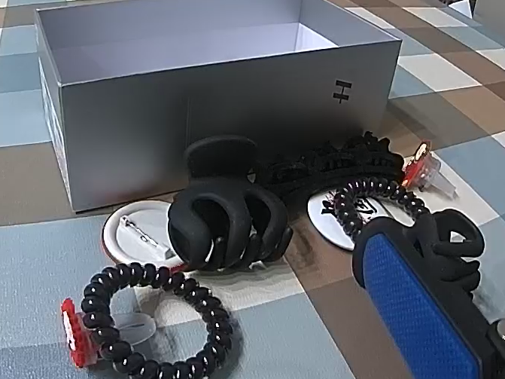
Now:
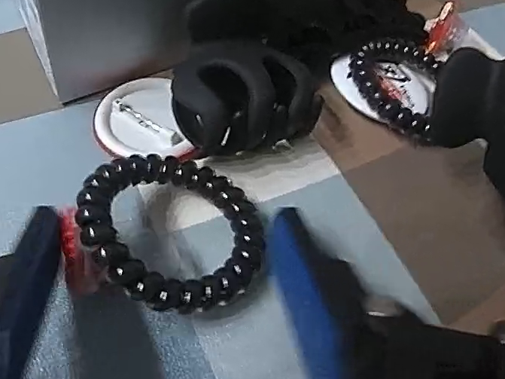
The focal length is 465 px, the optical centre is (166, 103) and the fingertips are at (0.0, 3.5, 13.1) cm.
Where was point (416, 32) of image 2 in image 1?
[391, 171]
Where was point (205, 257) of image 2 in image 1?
[181, 347]
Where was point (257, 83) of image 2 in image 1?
[237, 216]
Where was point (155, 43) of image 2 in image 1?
[160, 170]
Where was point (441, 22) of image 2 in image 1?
[416, 161]
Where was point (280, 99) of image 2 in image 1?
[256, 229]
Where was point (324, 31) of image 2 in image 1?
[306, 170]
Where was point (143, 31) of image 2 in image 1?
[151, 160]
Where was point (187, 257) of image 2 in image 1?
[167, 345]
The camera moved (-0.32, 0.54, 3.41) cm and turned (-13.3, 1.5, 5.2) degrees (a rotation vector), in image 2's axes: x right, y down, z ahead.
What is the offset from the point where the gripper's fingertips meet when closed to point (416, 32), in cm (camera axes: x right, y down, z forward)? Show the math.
Match in image 1: (391, 171)
Lens distortion: too large to triangulate
Depth ≈ 18.7 cm
Right of the camera ≈ 11.3 cm
Down from the camera ≈ -3.2 cm
From the fingertips = (right, down, depth) - fingertips = (11.3, -3.2, 18.7) - (0.0, 3.5, 13.1) = (11.3, -6.7, 5.6) cm
Is that point where the fingertips would close? no
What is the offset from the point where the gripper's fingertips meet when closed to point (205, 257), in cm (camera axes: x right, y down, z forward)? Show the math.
Match in image 1: (181, 347)
Lens distortion: too large to triangulate
Depth ≈ 12.5 cm
Right of the camera ≈ 1.1 cm
Down from the camera ≈ 4.3 cm
From the fingertips = (right, down, depth) - fingertips = (1.1, 4.3, 12.5) - (0.0, 3.5, 13.1) = (1.1, 0.8, -0.6) cm
Is that point where the fingertips would close? yes
